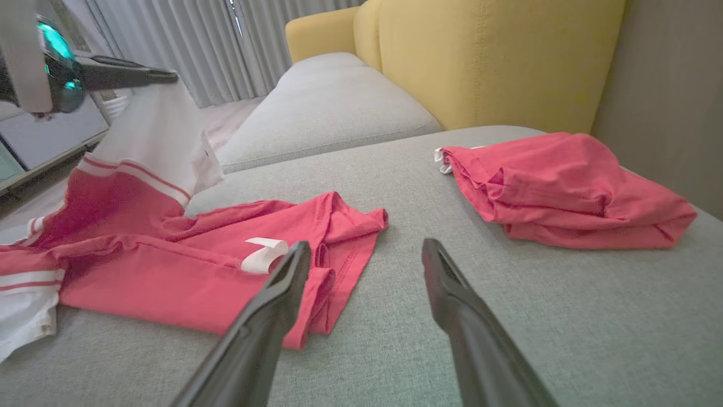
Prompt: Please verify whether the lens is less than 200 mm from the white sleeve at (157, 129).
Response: No.

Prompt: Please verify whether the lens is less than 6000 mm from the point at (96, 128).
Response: Yes.

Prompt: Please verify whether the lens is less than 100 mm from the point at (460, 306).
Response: Yes.

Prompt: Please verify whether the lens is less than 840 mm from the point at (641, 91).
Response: Yes.

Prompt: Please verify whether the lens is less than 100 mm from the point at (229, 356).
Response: Yes.

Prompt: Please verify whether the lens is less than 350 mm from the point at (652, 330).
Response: Yes.

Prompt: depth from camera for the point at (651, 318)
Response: 163 mm.

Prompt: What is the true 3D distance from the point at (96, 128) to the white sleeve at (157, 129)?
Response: 2943 mm.

